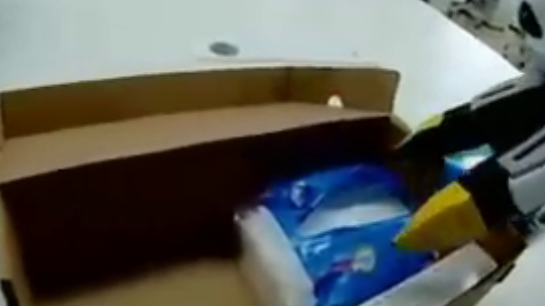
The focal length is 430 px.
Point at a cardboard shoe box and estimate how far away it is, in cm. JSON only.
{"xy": [119, 178], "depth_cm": 22.6}
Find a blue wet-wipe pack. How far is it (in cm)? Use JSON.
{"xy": [320, 230], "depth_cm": 26.7}
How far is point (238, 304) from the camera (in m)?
0.267
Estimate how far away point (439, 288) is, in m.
0.237
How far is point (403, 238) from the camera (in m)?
0.219
